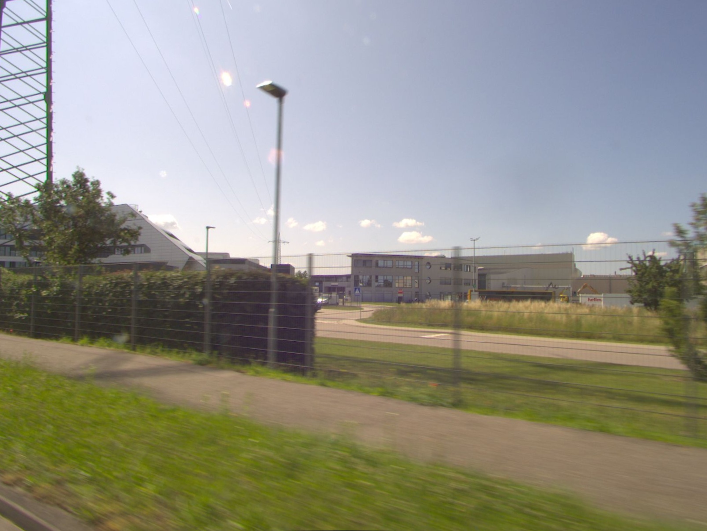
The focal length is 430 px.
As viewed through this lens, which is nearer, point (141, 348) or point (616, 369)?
point (141, 348)

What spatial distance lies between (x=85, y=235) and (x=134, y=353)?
8.34 metres

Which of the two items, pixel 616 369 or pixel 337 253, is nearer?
pixel 337 253

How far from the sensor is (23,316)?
13.6 meters

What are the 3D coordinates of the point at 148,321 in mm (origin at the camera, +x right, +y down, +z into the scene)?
(-5037, 1307, 10437)

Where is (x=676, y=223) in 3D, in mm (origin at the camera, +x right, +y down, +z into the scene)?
(8420, -1045, 11639)

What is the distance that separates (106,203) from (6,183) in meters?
17.6

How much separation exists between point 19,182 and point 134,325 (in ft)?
84.7

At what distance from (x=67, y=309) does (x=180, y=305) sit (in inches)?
198

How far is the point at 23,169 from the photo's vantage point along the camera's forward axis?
83.5 feet

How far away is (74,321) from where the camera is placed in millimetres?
11983

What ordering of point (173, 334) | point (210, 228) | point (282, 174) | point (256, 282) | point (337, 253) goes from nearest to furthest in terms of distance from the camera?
point (337, 253) < point (282, 174) < point (256, 282) < point (173, 334) < point (210, 228)

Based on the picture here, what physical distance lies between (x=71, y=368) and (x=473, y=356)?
12.4 m

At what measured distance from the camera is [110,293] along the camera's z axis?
11.3 m

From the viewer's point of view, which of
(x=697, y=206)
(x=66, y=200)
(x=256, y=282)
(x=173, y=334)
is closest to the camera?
(x=256, y=282)

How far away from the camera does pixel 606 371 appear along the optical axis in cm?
1263

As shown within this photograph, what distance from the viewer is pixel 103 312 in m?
11.3

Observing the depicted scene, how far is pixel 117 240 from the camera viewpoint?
1582cm

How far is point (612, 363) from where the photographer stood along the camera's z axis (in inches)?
615

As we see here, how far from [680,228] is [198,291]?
12.2m

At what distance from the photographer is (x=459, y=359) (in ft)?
46.5

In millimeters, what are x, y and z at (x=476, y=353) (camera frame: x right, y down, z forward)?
(4672, 3242, 16733)
